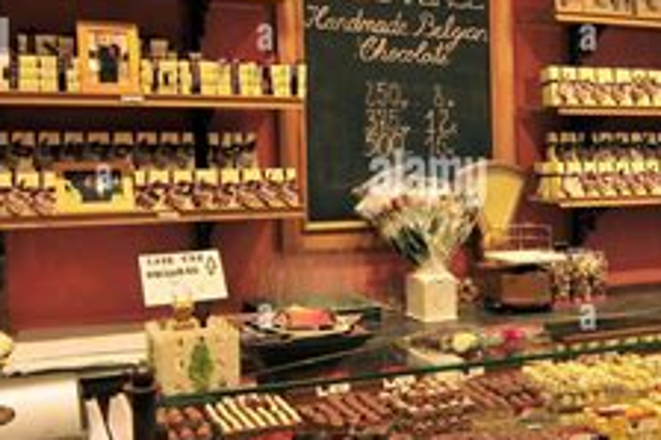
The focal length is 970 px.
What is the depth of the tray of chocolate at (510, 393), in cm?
208.6
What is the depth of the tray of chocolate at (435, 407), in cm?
200.4
